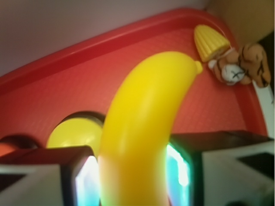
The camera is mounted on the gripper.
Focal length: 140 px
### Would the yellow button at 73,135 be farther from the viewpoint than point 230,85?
no

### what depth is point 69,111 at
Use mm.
From the lens, point 69,111 is about 179 mm away.

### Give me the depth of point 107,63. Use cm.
Looking through the camera, point 107,63 is about 18.1 cm away.

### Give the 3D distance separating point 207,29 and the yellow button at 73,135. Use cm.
Measured in 3D, the distance from point 207,29 to the yellow button at 73,135 is 18.9 cm.

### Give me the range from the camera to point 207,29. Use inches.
From the viewpoint of this photo, point 207,29 is 6.3 in away.

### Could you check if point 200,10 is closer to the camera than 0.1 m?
no

